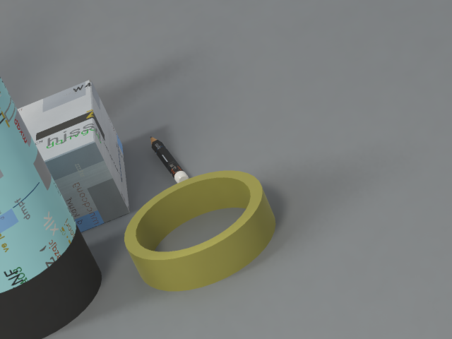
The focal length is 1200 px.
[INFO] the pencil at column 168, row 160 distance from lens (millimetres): 847
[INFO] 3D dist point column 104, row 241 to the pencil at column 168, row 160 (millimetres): 82
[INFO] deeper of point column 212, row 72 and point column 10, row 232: point column 212, row 72
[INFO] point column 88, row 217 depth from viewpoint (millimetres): 816
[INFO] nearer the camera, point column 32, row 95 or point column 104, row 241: point column 104, row 241
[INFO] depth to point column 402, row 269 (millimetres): 651
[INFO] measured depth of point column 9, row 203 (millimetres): 690
